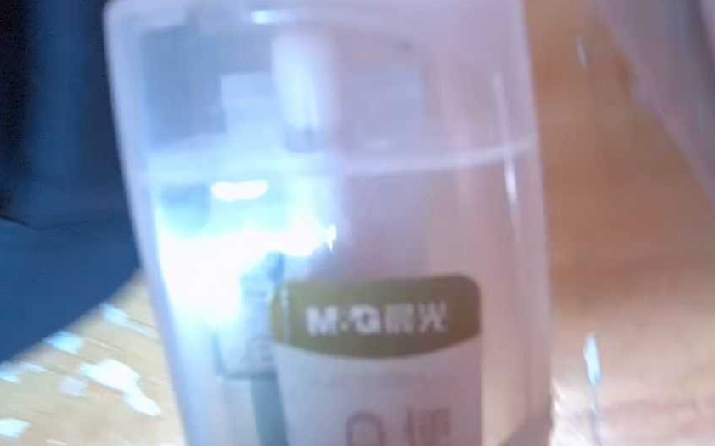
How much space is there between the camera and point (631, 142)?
157mm

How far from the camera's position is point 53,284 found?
0.507 ft

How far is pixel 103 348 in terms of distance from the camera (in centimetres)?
21.8

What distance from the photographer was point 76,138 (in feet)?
0.450

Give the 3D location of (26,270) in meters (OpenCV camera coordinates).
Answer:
(-0.083, 0.011, 0.148)

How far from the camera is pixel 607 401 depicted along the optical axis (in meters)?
0.163

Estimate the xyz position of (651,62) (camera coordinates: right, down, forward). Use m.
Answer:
(0.081, -0.041, 0.153)

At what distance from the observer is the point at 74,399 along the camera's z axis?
0.224m

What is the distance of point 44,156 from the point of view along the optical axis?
0.136m

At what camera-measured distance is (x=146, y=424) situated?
0.705 feet

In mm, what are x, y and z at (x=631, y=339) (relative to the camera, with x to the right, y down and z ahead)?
(80, 32, 160)

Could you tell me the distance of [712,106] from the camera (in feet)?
0.490
